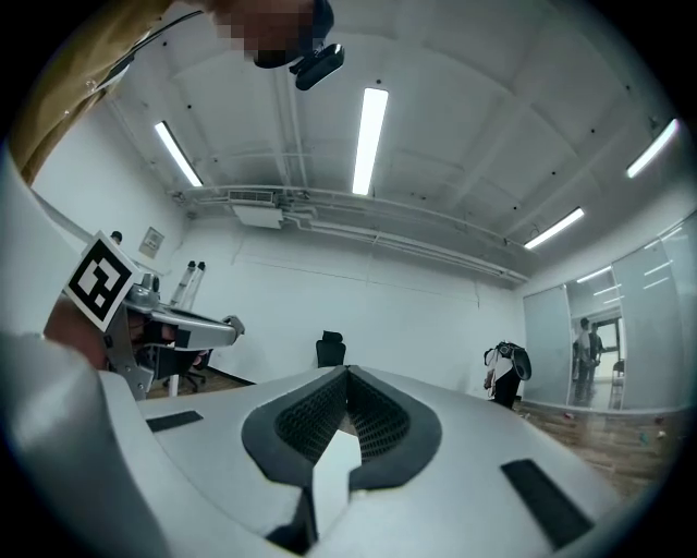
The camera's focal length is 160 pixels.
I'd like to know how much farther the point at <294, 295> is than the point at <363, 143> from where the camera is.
1.39 m

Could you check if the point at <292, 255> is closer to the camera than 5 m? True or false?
True

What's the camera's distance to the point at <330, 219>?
2.83 m

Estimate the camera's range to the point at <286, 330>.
2.46 m

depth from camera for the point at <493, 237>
2.78 m

